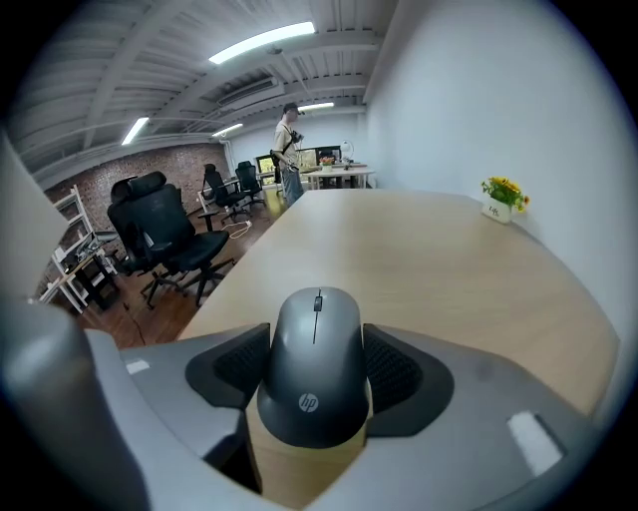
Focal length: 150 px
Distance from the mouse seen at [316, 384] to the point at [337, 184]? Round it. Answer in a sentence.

The point at [337, 184] and the mouse seen at [316, 384] are 203 cm apart.

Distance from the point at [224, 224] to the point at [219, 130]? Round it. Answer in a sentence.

The point at [219, 130] and the point at [224, 224] are 450 cm apart.

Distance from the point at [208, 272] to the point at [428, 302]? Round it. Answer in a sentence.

The point at [428, 302] and the point at [208, 272] are 160 cm apart.

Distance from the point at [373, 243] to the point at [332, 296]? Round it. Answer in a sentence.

The point at [332, 296] and the point at [373, 243] are 25 cm apart.

